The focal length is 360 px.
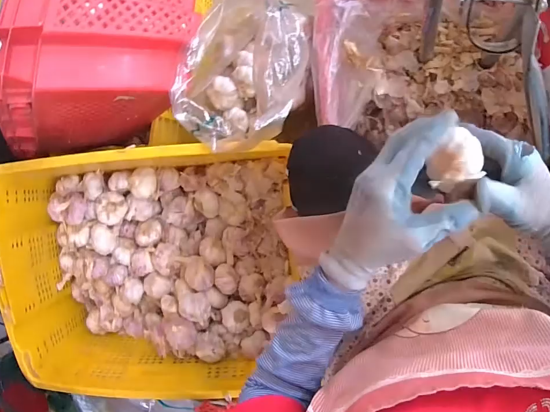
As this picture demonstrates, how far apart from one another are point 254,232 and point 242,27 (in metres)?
0.36

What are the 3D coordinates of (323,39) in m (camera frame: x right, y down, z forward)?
(0.072, -0.282, 0.555)

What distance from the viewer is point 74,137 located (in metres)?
0.67

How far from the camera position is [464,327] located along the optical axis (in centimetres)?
30.2

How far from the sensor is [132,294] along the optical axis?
681 mm

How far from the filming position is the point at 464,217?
276 mm

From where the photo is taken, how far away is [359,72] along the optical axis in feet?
1.95

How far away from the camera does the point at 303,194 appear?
17.55 inches

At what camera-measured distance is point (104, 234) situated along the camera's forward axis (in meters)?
0.63

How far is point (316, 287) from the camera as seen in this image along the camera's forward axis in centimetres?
33.8

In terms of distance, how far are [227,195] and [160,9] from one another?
0.35 m

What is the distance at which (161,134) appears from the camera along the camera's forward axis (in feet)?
2.34

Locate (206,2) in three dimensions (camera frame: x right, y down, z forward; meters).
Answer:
(-0.227, -0.564, 0.887)

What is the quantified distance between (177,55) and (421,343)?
1.658ft

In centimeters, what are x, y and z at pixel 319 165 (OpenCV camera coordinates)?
(5.3, -5.0, 42.7)
